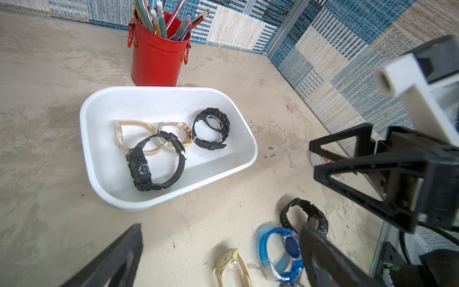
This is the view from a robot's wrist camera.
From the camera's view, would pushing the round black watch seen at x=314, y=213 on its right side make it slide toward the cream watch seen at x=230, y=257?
yes
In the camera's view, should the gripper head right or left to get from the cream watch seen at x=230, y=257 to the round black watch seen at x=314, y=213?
right
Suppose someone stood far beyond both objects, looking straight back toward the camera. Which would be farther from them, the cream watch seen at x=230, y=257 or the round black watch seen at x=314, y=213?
the cream watch
